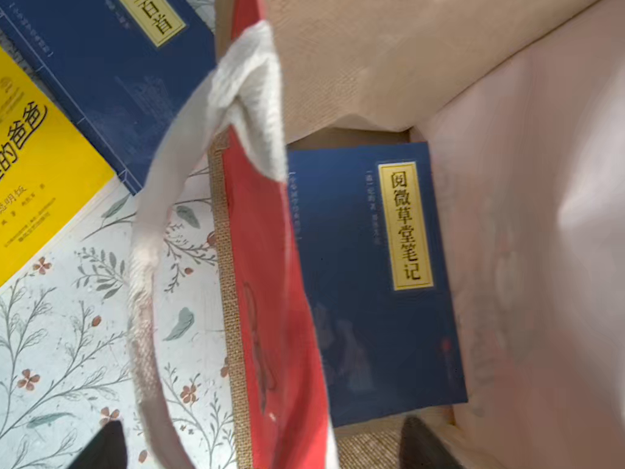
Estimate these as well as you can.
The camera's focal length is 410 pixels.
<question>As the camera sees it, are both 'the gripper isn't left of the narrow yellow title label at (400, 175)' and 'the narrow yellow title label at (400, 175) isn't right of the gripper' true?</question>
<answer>No.</answer>
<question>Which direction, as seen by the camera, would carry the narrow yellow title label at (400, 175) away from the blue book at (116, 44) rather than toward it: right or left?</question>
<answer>Right.</answer>
